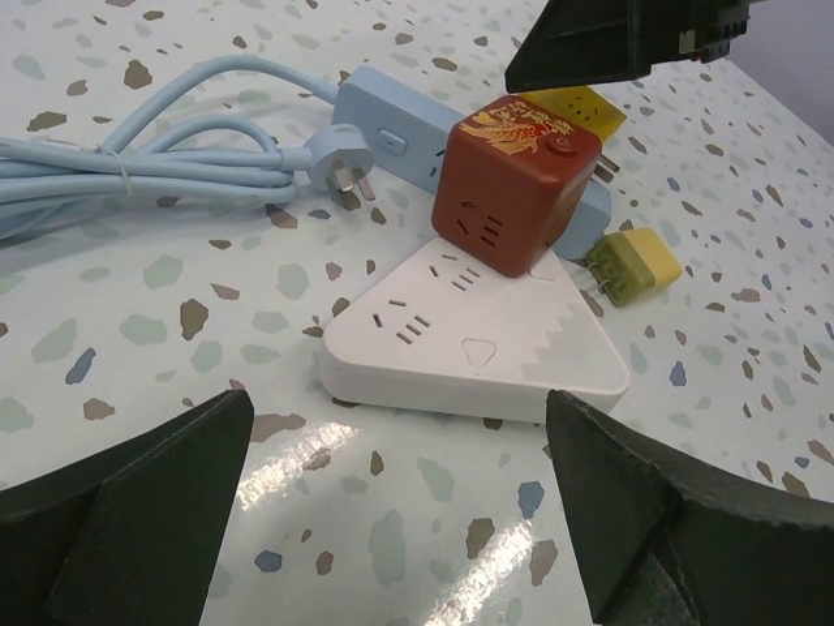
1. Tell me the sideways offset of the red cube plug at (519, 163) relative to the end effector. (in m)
Right 0.047 metres
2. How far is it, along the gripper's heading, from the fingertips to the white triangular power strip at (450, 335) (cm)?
5.9 centimetres
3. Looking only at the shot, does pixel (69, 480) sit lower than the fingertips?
Yes
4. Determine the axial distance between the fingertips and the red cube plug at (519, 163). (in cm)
10.5 centimetres
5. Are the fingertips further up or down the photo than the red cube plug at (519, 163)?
Down
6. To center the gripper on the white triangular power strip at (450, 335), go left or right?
Right
